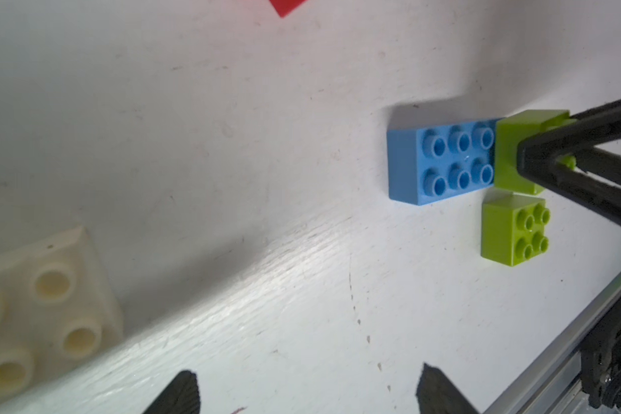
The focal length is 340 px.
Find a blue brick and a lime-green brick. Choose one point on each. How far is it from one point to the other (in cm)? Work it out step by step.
Blue brick: pixel (442, 158), depth ≈ 15.0 cm
Lime-green brick: pixel (514, 220), depth ≈ 18.7 cm
Gap in the image plane ≈ 6.2 cm
Depth gap = 18.7 − 15.0 = 3.7 cm
Total distance = √(gap in the image plane² + depth gap²) = √(6.2² + 3.7²) = 7.2 cm
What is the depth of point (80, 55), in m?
0.097
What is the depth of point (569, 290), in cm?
26.7
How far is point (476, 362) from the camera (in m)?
0.218
